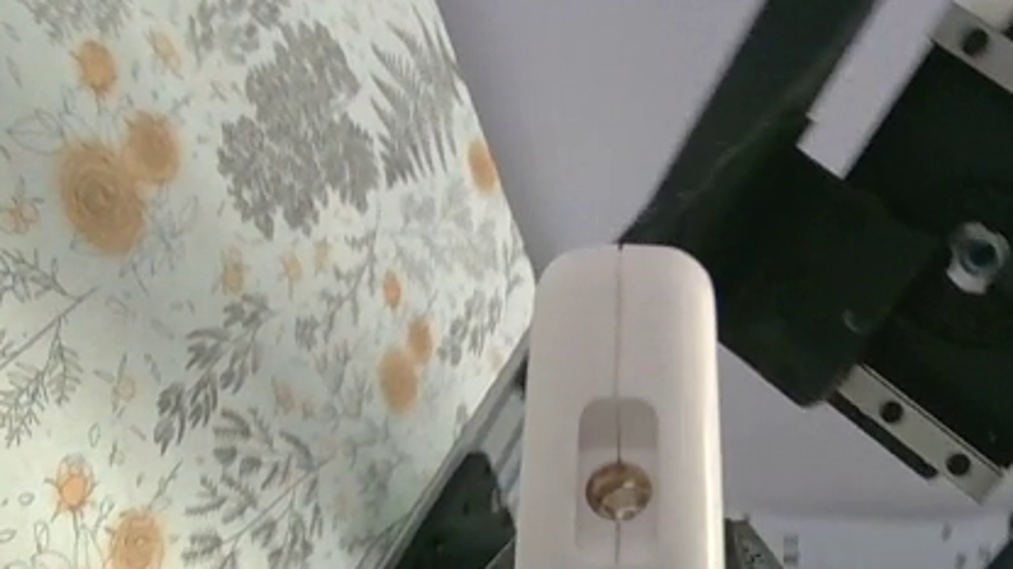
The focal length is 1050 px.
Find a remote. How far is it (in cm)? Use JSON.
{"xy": [616, 545], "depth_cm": 8.2}
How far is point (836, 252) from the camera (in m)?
0.24
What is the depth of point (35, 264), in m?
0.39
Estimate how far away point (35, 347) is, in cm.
38.2
